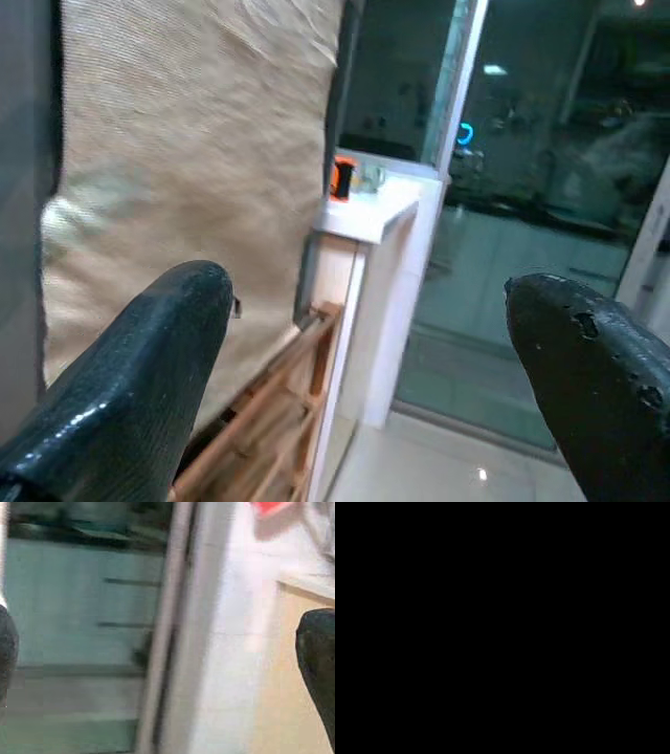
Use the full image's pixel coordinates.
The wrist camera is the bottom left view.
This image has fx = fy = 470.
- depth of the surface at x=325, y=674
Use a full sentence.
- Along the camera's viewing axis, the surface at x=325, y=674 is 9.4 centimetres out.
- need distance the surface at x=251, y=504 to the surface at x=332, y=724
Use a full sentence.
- The 3D distance between the surface at x=251, y=504 and the surface at x=332, y=724 comes to 122.0 centimetres.
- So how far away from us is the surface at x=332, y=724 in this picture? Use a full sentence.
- The estimated depth of the surface at x=332, y=724 from the camera is 9.3 centimetres.
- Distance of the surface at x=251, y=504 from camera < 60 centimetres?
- No.
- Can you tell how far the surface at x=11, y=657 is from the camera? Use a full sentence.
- The camera sees the surface at x=11, y=657 at a depth of 9.7 centimetres.
